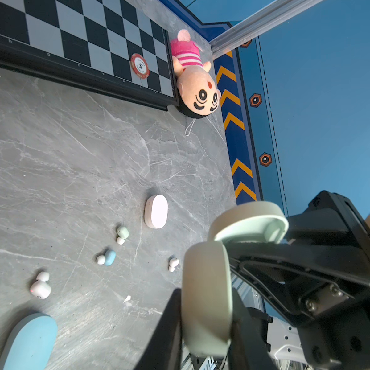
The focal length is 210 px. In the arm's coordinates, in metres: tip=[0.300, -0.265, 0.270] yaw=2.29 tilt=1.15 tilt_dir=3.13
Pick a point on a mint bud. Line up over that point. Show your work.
Mint bud: at (122, 231)
Going straight down, the gripper lands at: (9, 268)
Error right in the image ≈ 0.126 m
Error up in the image ≈ 0.042 m
Image right, in the arm's axes = (cos(yaw), sin(yaw)) = (cos(2.29), sin(2.29)) = (-0.659, 0.752)
Image up, in the arm's axes = (-sin(yaw), cos(yaw)) = (-0.752, -0.659)
Move = error right * image right + error up * image up = 0.126 * (-0.659, 0.752) + 0.042 * (-0.752, -0.659) = (-0.115, 0.067) m
Goal = tip + move = (0.300, -0.265) + (-0.115, 0.067) = (0.185, -0.198) m
Distance to move = sqrt((-0.115)^2 + 0.067^2) = 0.133 m
Lined up already (within 0.02 m)? 0.133 >= 0.02, so no
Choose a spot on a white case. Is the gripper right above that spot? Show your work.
White case: at (156, 211)
Going straight down, the gripper lands at: (9, 268)
Error right in the image ≈ 0.184 m
Error up in the image ≈ 0.078 m
Image right, in the arm's axes = (cos(yaw), sin(yaw)) = (cos(2.29), sin(2.29)) = (-0.659, 0.752)
Image up, in the arm's axes = (-sin(yaw), cos(yaw)) = (-0.752, -0.659)
Move = error right * image right + error up * image up = 0.184 * (-0.659, 0.752) + 0.078 * (-0.752, -0.659) = (-0.180, 0.087) m
Goal = tip + move = (0.300, -0.265) + (-0.180, 0.087) = (0.120, -0.178) m
Distance to move = sqrt((-0.180)^2 + 0.087^2) = 0.200 m
Lined up (within 0.02 m)? 0.200 >= 0.02, so no
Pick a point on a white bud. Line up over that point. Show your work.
White bud: at (40, 288)
Going straight down, the gripper lands at: (9, 268)
Error right in the image ≈ 0.028 m
Error up in the image ≈ -0.022 m
Image right, in the arm's axes = (cos(yaw), sin(yaw)) = (cos(2.29), sin(2.29)) = (-0.659, 0.752)
Image up, in the arm's axes = (-sin(yaw), cos(yaw)) = (-0.752, -0.659)
Move = error right * image right + error up * image up = 0.028 * (-0.659, 0.752) + (-0.022) * (-0.752, -0.659) = (-0.002, 0.036) m
Goal = tip + move = (0.300, -0.265) + (-0.002, 0.036) = (0.298, -0.229) m
Distance to move = sqrt((-0.002)^2 + 0.036^2) = 0.036 m
Lined up already (within 0.02 m)? 0.036 >= 0.02, so no
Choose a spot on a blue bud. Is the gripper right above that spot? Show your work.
Blue bud: at (109, 256)
Going straight down, the gripper lands at: (9, 268)
Error right in the image ≈ 0.109 m
Error up in the image ≈ 0.007 m
Image right, in the arm's axes = (cos(yaw), sin(yaw)) = (cos(2.29), sin(2.29)) = (-0.659, 0.752)
Image up, in the arm's axes = (-sin(yaw), cos(yaw)) = (-0.752, -0.659)
Move = error right * image right + error up * image up = 0.109 * (-0.659, 0.752) + 0.007 * (-0.752, -0.659) = (-0.077, 0.077) m
Goal = tip + move = (0.300, -0.265) + (-0.077, 0.077) = (0.223, -0.188) m
Distance to move = sqrt((-0.077)^2 + 0.077^2) = 0.109 m
Lined up (within 0.02 m)? 0.109 >= 0.02, so no
